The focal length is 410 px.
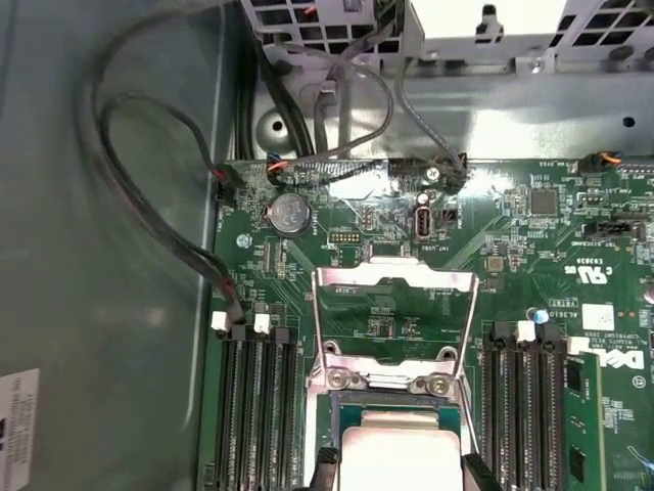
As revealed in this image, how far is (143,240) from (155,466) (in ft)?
0.307

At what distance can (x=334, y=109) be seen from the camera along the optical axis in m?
0.228

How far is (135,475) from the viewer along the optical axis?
0.492ft

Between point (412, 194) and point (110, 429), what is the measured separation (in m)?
0.159

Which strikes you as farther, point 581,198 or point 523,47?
point 581,198

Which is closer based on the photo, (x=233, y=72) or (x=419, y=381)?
(x=419, y=381)

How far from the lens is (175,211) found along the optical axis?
17.6 cm

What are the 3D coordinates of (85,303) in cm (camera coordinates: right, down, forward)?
(-7.3, 1.6, 12.1)

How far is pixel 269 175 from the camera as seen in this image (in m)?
0.196

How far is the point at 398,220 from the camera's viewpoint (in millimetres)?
200

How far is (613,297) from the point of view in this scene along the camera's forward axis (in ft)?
0.602

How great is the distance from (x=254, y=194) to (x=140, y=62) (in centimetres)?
8.2

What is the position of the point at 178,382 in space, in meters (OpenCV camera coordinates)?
(-0.068, 0.060, 0.182)

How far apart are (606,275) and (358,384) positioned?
0.411ft

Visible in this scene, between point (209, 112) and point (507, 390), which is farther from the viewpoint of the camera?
point (209, 112)

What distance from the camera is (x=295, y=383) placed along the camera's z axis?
19.4 centimetres

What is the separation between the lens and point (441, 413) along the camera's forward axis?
15.9 centimetres

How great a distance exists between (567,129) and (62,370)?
242 mm

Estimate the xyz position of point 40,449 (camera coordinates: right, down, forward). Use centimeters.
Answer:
(-7.6, 5.3, 10.6)

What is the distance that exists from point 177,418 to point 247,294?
65 mm

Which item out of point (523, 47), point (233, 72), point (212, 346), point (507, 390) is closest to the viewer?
point (523, 47)

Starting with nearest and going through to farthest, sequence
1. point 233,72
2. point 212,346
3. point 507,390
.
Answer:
1. point 507,390
2. point 212,346
3. point 233,72

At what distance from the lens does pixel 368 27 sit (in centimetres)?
19.9
